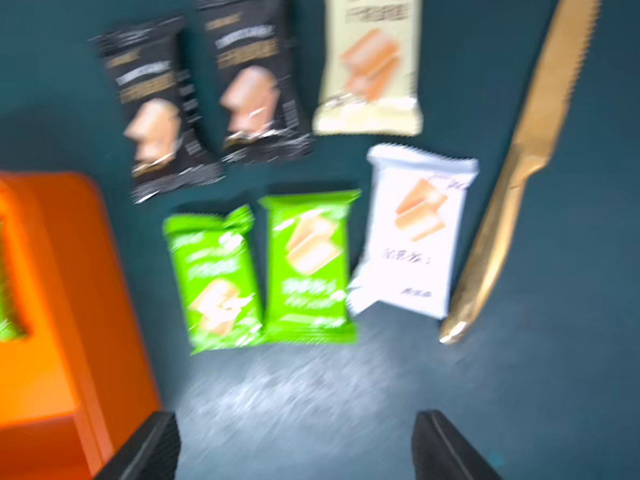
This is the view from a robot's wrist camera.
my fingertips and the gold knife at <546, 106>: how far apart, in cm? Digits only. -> 20.0
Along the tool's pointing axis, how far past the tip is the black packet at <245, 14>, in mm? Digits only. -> 156
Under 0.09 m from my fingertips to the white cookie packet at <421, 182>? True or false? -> false
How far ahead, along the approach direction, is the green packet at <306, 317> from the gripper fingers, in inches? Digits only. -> 4.2
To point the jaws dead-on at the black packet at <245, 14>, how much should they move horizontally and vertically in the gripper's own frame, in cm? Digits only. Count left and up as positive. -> (2.5, 9.9)
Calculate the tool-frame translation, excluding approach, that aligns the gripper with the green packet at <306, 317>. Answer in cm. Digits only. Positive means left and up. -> (-0.9, -4.8)
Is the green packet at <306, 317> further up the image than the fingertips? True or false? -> true
